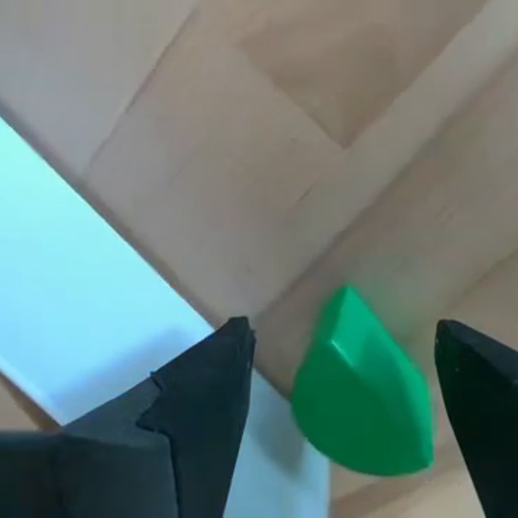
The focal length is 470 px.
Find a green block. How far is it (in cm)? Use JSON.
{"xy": [367, 389], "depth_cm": 10.6}
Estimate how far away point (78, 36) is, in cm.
11.4
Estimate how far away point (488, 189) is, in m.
0.106
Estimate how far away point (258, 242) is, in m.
0.124
